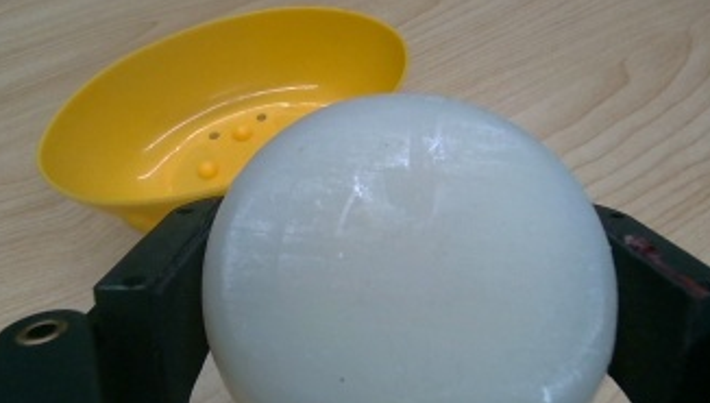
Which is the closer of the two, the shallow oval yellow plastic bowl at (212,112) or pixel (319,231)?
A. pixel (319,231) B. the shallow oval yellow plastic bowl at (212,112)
A
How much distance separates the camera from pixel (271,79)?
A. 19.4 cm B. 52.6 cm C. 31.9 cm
A
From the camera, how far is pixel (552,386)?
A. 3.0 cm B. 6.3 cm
B
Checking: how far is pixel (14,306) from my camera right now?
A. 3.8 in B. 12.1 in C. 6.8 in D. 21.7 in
C
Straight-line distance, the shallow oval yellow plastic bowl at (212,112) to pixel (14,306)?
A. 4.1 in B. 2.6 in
A
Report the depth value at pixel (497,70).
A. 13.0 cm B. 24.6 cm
B
